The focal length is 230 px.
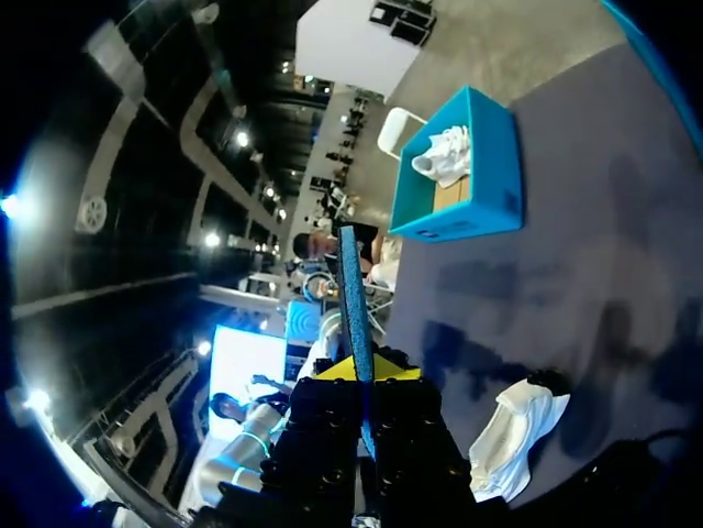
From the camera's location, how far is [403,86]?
3.85 m

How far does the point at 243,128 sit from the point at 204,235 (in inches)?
141.87

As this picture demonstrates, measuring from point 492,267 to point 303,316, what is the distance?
300.1cm

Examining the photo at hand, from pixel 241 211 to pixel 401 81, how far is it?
5948mm

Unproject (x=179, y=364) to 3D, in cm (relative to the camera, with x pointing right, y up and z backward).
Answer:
(-494.1, -248.3, -422.7)

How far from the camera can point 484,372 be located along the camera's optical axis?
1.290 feet

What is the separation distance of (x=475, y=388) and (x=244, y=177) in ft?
26.15

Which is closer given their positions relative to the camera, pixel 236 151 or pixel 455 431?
pixel 455 431

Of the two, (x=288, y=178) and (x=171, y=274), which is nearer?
(x=171, y=274)

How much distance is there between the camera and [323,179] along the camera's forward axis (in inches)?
272.55

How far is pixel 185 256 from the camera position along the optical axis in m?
4.67

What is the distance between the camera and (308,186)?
22.512ft

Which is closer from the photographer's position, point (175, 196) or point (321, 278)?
point (321, 278)

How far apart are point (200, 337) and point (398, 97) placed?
799.4cm

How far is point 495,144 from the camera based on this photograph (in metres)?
0.35

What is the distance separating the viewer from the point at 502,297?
396 millimetres

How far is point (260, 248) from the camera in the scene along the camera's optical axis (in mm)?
6689

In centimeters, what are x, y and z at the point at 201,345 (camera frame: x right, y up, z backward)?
(-467.6, -213.4, -507.3)

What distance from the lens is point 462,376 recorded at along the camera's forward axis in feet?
1.48

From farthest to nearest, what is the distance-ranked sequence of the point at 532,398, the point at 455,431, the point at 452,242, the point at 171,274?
the point at 171,274
the point at 452,242
the point at 455,431
the point at 532,398

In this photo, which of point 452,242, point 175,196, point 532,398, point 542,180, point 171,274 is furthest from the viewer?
point 171,274

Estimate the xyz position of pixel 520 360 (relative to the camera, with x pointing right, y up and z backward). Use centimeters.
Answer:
(26.9, -15.7, -31.9)

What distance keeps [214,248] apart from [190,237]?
1.12 metres
